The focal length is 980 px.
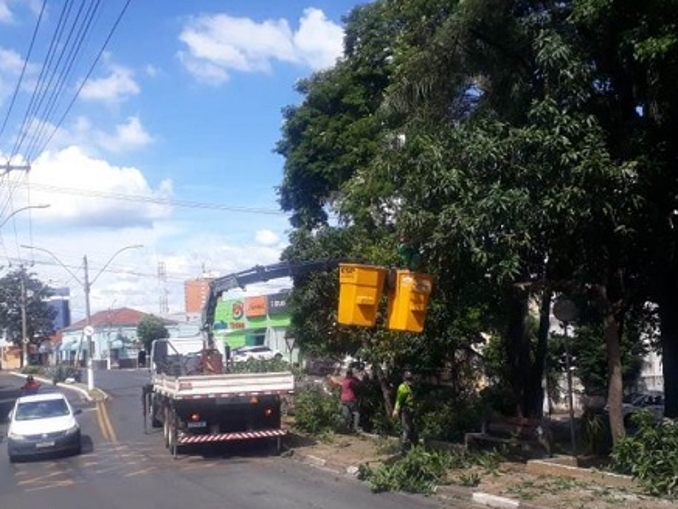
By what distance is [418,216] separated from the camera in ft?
50.3

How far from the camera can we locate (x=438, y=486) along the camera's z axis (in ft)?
52.4

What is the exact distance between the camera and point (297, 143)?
34.2 metres

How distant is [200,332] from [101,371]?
53.8 metres

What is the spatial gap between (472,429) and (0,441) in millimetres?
14802

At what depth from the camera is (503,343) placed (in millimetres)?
25123

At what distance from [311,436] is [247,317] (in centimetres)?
4270

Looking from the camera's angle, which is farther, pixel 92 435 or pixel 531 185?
pixel 92 435

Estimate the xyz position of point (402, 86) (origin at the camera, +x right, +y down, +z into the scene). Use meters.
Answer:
(1.17, -3.10, 18.05)

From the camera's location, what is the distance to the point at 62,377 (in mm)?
60052

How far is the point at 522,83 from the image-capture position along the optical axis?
15.9 m

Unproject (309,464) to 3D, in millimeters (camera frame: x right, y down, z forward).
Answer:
(-597, 4277, 20005)

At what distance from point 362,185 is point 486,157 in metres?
6.67

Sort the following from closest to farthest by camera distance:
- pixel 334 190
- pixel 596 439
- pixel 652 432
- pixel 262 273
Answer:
pixel 652 432 → pixel 596 439 → pixel 262 273 → pixel 334 190

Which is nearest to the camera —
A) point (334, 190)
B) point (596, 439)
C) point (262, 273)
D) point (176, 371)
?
point (596, 439)

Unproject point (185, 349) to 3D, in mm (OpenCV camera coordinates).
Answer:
(-4511, 2812, 29220)

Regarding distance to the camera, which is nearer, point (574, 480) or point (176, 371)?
point (574, 480)

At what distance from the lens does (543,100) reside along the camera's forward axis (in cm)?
1495

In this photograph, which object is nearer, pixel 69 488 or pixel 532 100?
pixel 532 100

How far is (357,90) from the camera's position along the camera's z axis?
31.6 meters

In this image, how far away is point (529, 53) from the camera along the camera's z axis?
1604 centimetres

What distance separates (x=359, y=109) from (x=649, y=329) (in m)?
12.0

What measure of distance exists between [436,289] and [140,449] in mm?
10044
